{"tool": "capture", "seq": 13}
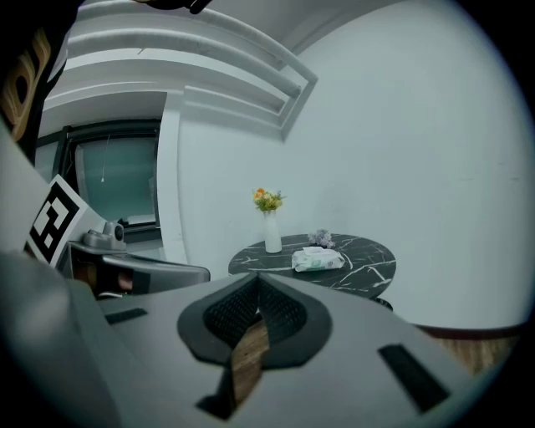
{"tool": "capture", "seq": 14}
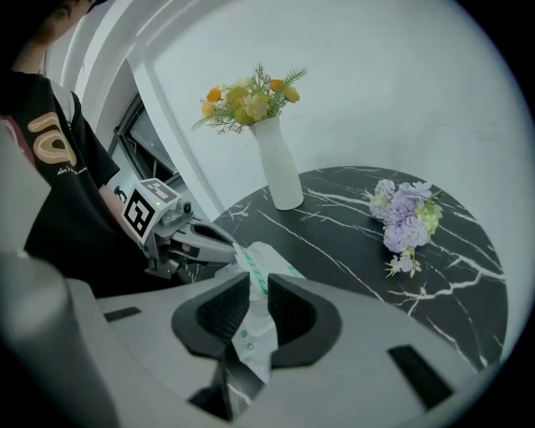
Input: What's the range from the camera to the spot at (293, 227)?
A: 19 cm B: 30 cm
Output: B
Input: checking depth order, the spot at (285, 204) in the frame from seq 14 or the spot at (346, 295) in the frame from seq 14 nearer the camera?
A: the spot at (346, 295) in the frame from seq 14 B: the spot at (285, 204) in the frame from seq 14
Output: A
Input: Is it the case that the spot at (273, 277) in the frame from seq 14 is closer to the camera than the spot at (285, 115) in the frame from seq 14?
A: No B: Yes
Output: B
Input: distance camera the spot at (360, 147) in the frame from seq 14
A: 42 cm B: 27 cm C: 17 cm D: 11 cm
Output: A
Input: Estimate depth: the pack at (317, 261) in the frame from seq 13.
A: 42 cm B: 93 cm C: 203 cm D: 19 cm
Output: A
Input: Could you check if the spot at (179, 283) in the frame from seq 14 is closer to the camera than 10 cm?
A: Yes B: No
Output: B
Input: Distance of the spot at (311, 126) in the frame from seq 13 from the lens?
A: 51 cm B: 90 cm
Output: B
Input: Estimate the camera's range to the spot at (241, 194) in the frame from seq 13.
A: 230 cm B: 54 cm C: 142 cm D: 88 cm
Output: D
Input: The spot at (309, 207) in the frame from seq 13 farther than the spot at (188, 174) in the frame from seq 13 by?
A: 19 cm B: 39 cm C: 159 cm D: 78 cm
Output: B
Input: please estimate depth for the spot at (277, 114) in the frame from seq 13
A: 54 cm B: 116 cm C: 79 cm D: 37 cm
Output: B
